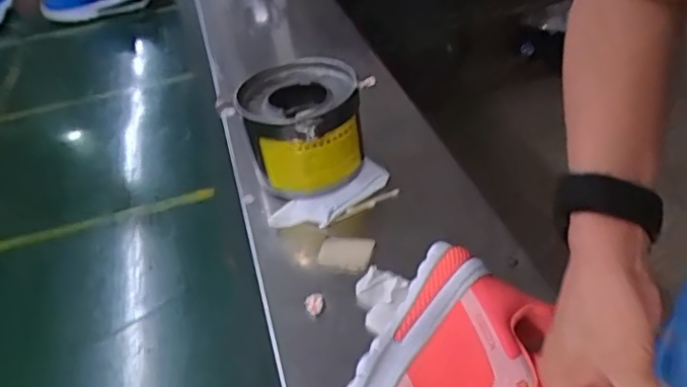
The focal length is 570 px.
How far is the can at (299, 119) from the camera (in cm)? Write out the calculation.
Edge pixels: (300, 58), (300, 197)
Real size ~ 17.0 cm
Size in the image = 197 - 58 = 139 px
Depth = focal length * real size / size in the image = 570 * 17.0 / 139 = 69.7 cm
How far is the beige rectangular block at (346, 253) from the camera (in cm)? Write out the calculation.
Edge pixels: (318, 253), (371, 257)
Real size ~ 5.8 cm
Size in the image = sqrt((371 - 318)**2 + (257 - 253)**2) = 53 px
Depth = focal length * real size / size in the image = 570 * 5.8 / 53 = 62.4 cm
